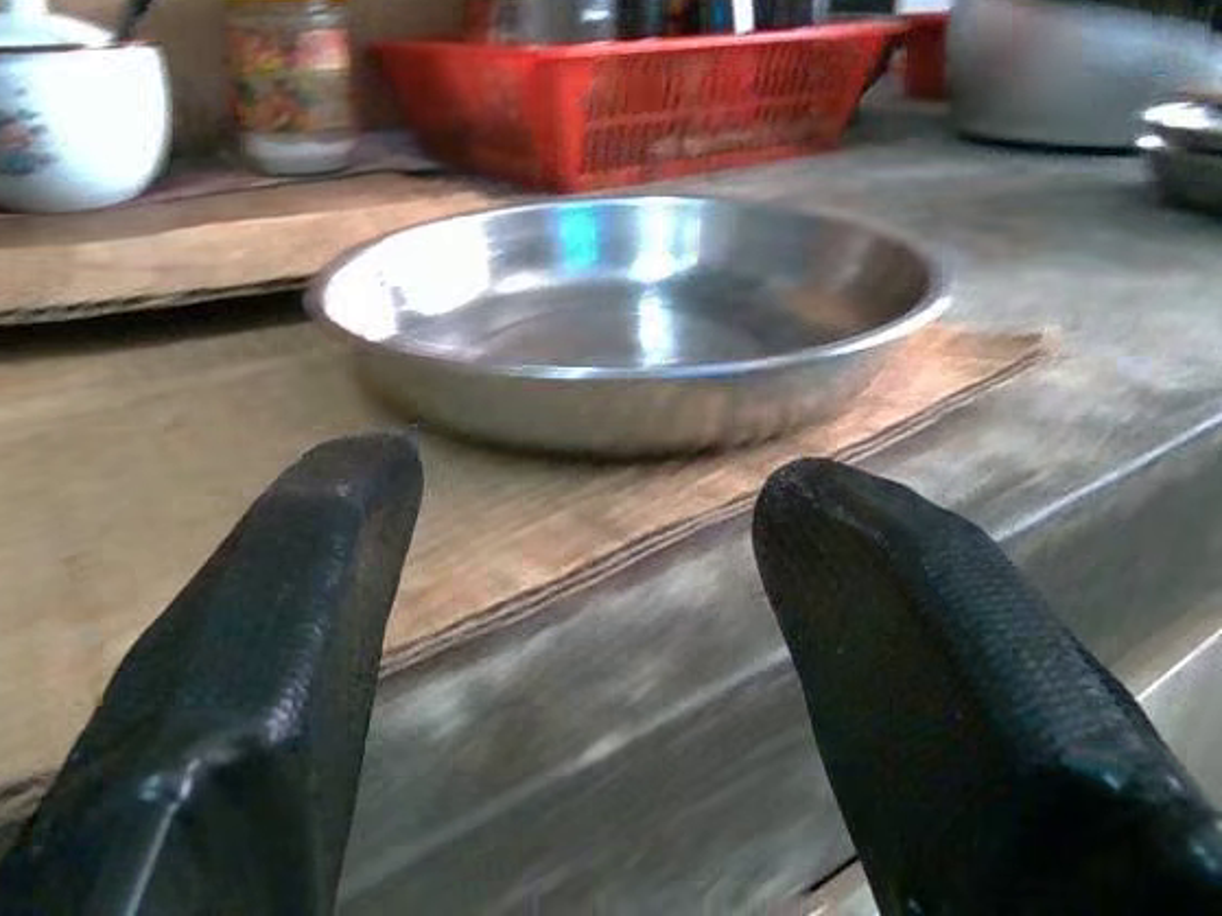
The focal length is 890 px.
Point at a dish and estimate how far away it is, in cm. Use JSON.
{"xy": [635, 315], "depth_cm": 27.9}
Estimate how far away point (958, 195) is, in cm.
47.4
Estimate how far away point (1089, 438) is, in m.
0.220
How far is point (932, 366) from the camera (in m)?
0.234
